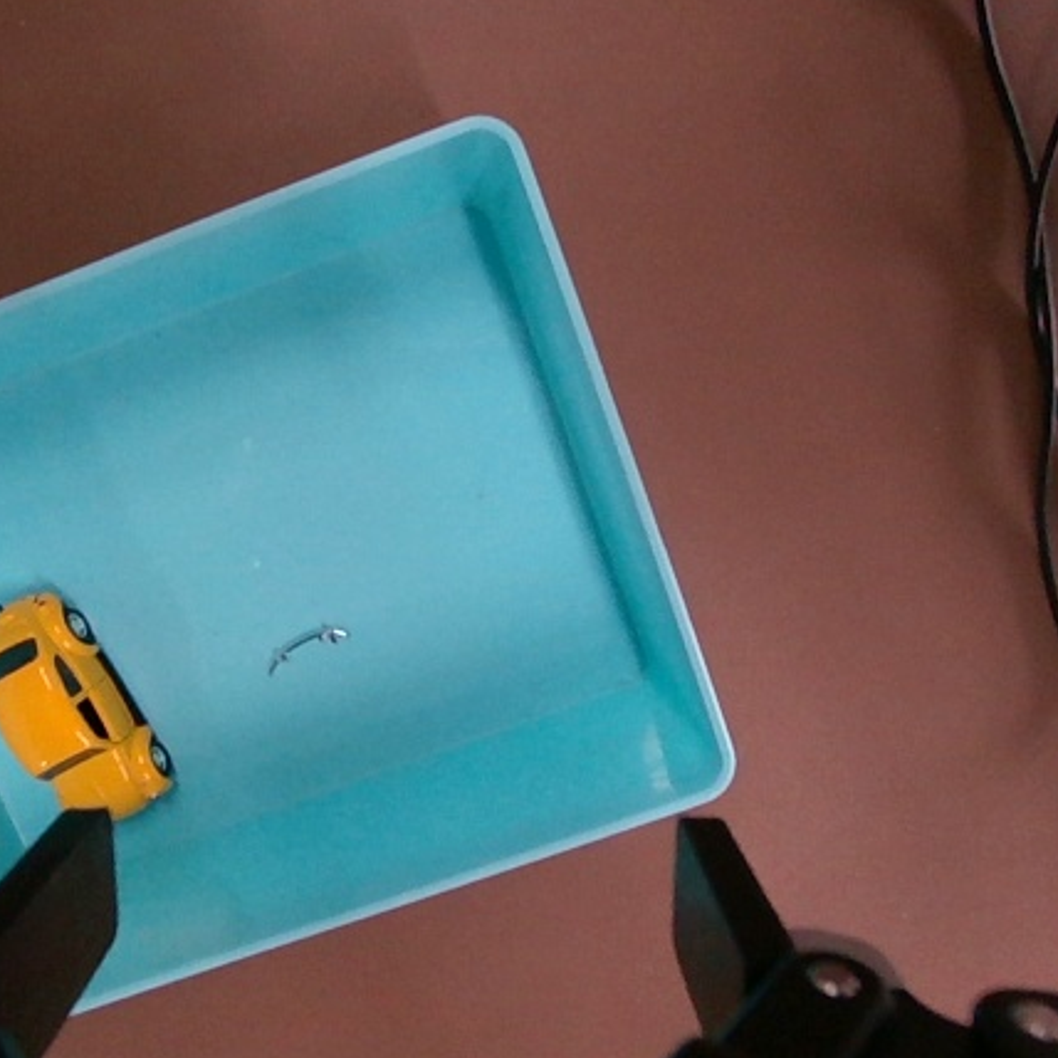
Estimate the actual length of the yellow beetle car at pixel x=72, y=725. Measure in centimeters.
It's 11 centimeters long.
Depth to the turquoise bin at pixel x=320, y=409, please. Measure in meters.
The depth is 0.41 meters.
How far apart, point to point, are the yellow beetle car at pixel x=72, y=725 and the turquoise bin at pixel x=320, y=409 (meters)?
It's about 0.17 meters.
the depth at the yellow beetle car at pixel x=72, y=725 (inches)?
Looks like 16 inches.
